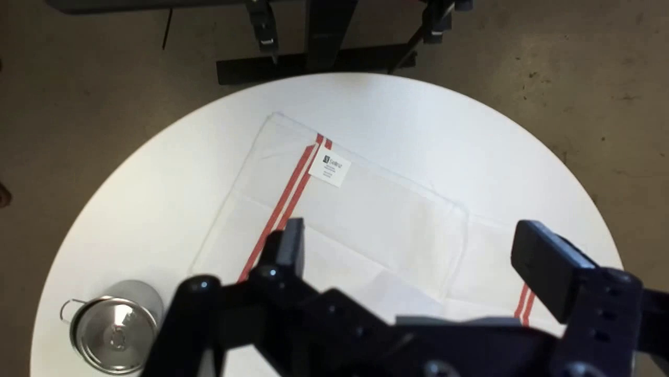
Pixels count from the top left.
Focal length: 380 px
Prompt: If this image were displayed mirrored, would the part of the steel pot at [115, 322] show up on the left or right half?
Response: right

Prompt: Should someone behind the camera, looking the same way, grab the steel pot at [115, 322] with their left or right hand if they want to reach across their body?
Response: right

